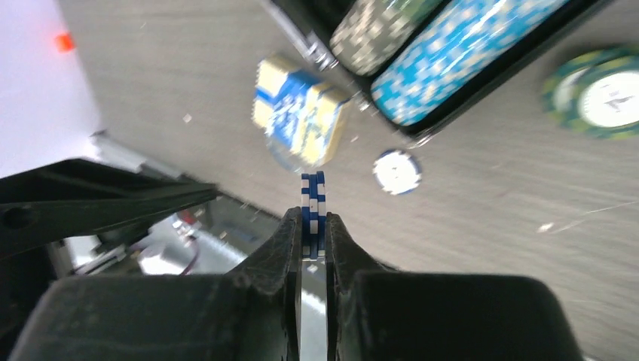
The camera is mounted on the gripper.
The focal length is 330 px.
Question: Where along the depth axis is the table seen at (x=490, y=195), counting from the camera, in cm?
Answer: 23.9cm

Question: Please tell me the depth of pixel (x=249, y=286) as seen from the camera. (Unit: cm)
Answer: 3.6cm

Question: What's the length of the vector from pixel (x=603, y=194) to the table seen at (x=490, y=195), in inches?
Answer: 2.5in

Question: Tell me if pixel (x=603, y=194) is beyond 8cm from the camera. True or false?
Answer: true

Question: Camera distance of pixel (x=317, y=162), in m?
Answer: 0.297m

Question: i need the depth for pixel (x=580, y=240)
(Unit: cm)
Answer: 21.5cm

